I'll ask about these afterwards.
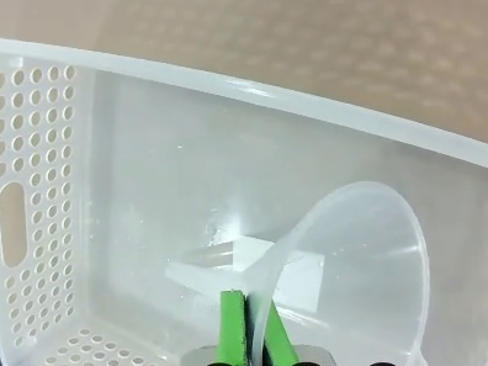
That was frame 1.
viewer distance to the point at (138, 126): 246mm
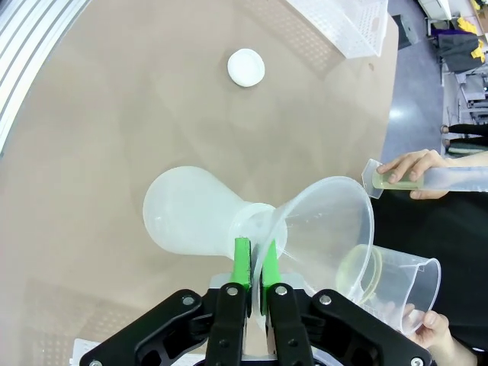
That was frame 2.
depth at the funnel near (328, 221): 176mm
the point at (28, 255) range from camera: 230mm
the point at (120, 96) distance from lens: 280mm
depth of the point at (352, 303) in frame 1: 210mm
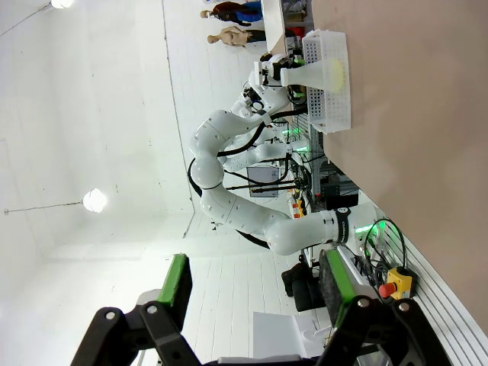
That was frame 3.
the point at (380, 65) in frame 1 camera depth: 184mm
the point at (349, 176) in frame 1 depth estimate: 204mm
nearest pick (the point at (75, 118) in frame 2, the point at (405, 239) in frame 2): the point at (75, 118) in frame 2
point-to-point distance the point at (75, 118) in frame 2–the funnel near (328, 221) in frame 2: 273mm
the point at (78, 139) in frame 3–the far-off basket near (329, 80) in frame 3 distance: 4515mm
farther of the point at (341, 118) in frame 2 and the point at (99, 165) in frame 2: the point at (341, 118) in frame 2
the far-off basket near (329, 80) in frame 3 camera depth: 660mm
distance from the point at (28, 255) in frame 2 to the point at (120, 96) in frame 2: 210mm
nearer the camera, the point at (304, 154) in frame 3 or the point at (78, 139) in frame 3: the point at (304, 154) in frame 3
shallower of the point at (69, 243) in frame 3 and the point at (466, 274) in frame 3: the point at (466, 274) in frame 3
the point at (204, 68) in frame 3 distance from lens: 4049mm
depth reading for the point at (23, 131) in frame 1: 220mm
